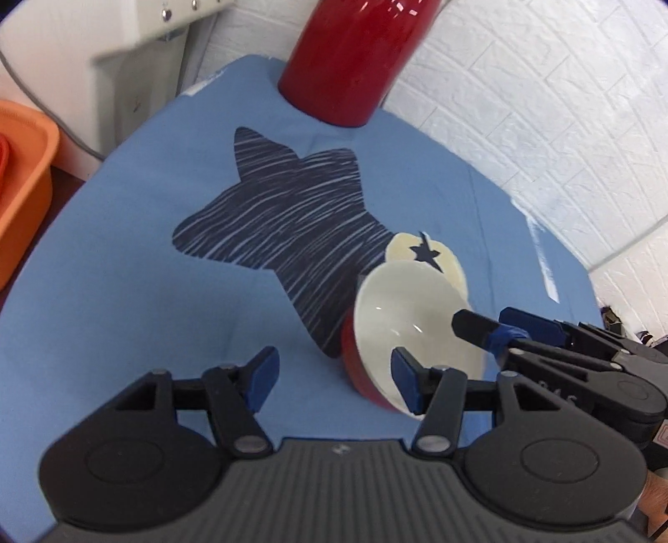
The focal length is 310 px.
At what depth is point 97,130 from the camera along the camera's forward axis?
27.0 centimetres

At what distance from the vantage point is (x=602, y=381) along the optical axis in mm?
94

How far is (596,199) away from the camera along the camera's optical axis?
47.0 centimetres

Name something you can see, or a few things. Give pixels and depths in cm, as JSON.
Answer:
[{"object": "red bowl", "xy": [411, 334], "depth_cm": 21.5}, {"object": "blue tablecloth", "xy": [125, 259], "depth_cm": 17.3}]

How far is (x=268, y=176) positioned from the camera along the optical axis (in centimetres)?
26.3

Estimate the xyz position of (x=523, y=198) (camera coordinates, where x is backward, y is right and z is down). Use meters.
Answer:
(-0.524, 0.349, -0.155)

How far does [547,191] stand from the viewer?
495 millimetres

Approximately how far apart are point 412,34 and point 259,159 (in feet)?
0.758

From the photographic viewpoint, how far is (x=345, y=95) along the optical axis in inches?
12.81

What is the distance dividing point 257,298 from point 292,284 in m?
0.029

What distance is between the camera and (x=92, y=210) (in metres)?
0.172

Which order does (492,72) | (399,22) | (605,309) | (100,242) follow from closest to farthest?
(100,242), (399,22), (492,72), (605,309)

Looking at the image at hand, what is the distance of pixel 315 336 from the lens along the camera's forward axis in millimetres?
215

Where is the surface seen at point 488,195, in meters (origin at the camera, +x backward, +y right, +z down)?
(-0.465, 0.237, -0.136)

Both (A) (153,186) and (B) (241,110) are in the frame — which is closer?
(A) (153,186)

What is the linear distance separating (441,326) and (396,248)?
0.337 feet

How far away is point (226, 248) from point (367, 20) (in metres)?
0.279

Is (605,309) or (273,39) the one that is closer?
(273,39)
